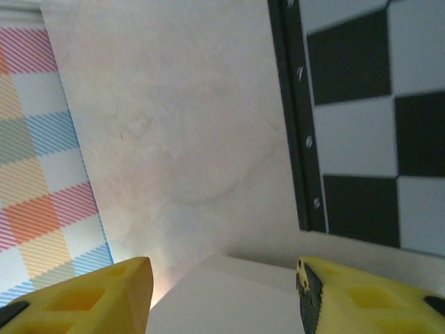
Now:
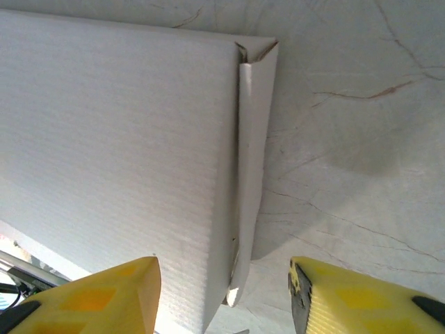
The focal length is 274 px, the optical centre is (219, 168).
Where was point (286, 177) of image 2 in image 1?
out of view
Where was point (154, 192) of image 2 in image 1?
out of view
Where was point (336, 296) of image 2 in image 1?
on the gripper
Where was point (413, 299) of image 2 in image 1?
on the gripper
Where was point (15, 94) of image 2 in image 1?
out of view
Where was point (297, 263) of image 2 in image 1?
on the gripper
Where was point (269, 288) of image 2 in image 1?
out of view
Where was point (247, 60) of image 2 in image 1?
out of view
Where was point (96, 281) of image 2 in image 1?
on the gripper
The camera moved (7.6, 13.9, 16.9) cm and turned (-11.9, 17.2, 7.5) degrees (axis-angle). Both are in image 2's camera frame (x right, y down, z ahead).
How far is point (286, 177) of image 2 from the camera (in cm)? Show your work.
In image 1: out of view, so can't triangulate
Depth: about 12.3 cm
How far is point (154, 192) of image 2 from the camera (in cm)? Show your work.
In image 1: out of view, so can't triangulate
Depth: about 10.0 cm
